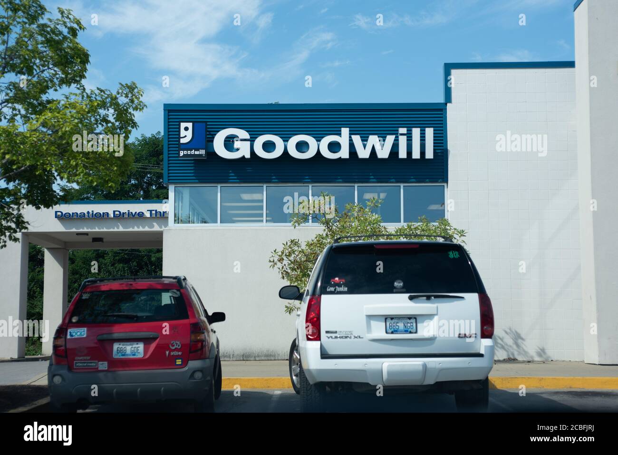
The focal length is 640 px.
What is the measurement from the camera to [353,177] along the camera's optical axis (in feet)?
55.1

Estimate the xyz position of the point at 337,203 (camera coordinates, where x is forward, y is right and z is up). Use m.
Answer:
(16.69, 0.75, 0.62)

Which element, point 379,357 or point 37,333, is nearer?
point 379,357

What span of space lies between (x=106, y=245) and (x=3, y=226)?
17.2 meters

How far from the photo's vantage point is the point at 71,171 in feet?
31.0

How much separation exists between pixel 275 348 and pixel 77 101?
876 centimetres

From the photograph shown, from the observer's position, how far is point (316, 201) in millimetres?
15414

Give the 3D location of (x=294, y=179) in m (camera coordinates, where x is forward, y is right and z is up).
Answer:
(16.84, -0.38, 1.26)

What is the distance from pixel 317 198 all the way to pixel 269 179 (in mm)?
1353

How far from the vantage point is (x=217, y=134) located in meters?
16.8

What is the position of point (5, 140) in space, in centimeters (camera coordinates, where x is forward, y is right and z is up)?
(866, -410, 118)

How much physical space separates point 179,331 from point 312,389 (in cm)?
167

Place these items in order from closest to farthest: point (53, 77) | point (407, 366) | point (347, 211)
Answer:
point (407, 366)
point (53, 77)
point (347, 211)

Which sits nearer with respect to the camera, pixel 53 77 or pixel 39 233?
pixel 53 77

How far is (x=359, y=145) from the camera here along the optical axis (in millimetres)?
16703

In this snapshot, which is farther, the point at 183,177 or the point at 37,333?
the point at 37,333

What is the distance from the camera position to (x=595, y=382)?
1153cm

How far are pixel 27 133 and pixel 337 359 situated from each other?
5.63m

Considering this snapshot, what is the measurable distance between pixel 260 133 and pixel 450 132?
4.98 m

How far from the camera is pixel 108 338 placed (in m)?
6.95

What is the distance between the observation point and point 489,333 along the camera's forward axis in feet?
20.6

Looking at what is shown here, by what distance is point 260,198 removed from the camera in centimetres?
1694

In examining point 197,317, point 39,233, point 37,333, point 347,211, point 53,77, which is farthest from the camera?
point 37,333
